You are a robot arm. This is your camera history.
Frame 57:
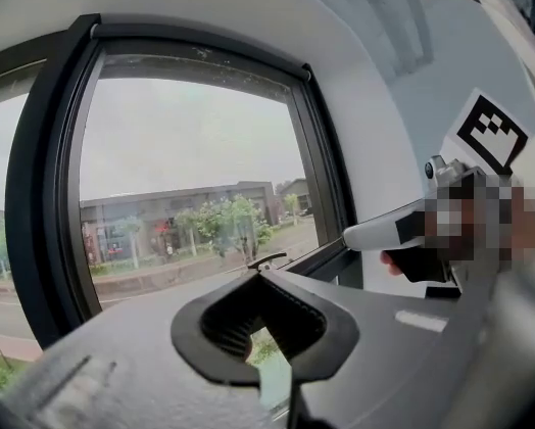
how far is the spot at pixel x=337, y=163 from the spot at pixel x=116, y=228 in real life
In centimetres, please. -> 70.4 cm
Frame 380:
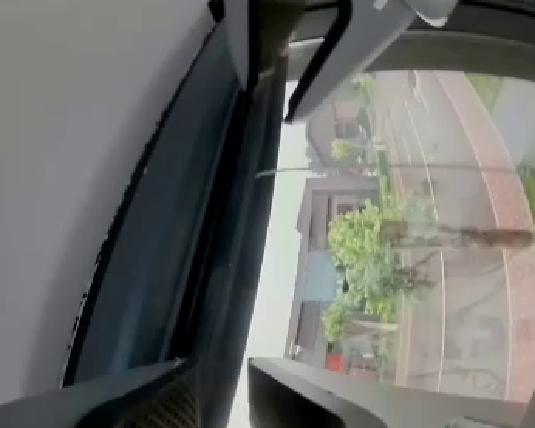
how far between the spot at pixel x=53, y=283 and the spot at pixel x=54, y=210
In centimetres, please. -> 5.4 cm
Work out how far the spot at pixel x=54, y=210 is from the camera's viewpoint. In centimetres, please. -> 12.4 cm
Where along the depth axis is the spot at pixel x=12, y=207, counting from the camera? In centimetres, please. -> 9.5 cm
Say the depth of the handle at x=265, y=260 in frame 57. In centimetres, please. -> 41.1 cm
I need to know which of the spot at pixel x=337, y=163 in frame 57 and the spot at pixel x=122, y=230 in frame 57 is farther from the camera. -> the spot at pixel x=337, y=163 in frame 57
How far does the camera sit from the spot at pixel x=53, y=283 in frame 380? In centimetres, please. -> 11.8 cm
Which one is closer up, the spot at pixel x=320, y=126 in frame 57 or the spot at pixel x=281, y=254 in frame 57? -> the spot at pixel x=281, y=254 in frame 57
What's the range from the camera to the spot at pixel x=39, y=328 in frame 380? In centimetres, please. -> 10.1 cm
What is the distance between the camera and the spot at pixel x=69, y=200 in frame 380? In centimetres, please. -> 13.7 cm
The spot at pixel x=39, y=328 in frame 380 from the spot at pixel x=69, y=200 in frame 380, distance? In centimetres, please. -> 9.9 cm
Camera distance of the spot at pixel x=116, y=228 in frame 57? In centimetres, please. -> 23.4 cm
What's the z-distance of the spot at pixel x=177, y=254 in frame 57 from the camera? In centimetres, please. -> 30.9 cm
